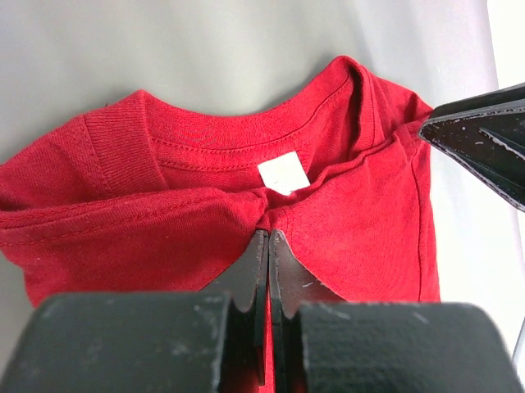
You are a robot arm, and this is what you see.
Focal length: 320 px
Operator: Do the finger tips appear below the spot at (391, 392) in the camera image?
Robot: no
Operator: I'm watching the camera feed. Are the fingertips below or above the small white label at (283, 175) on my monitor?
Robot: below
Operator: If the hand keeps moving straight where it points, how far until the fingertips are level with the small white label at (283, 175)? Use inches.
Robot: 1.6 in
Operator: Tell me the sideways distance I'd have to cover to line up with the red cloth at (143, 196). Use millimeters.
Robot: left: 47 mm
